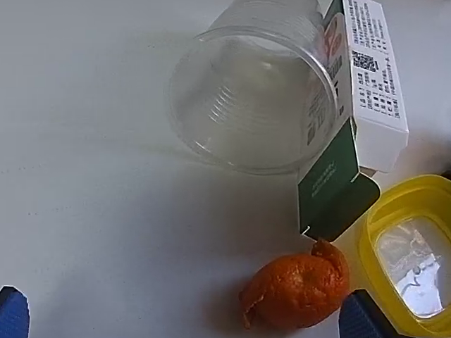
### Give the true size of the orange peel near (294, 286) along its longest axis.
About 4 centimetres, I think.

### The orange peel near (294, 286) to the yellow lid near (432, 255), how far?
The distance is about 9 centimetres.

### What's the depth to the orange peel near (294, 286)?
14 centimetres.

